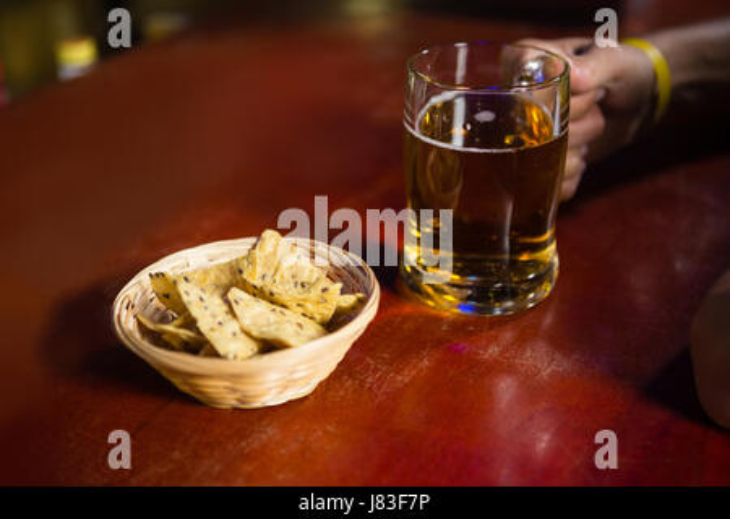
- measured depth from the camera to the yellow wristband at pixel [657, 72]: 36.0 inches
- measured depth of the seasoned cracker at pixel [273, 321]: 25.3 inches
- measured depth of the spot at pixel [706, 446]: 25.1 inches
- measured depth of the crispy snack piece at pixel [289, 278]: 27.0 inches
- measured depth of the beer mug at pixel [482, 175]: 27.8 inches
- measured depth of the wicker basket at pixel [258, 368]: 24.2 inches
